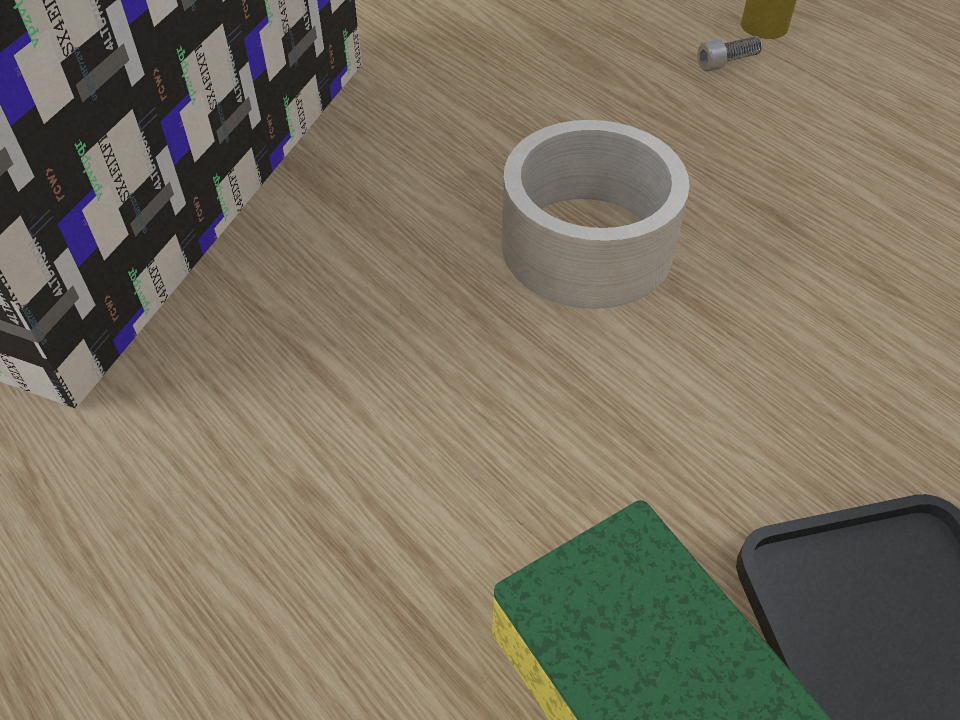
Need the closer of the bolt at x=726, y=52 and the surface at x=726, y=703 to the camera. The surface at x=726, y=703
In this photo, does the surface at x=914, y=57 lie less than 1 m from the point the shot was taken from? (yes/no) Yes
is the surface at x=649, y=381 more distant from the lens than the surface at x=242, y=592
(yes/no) Yes
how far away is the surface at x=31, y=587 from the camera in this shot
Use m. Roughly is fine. 0.37 m
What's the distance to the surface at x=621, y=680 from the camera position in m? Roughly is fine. 0.31 m
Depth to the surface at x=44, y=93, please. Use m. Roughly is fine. 0.35 m
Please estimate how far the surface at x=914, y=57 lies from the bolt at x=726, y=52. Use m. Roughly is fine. 0.13 m
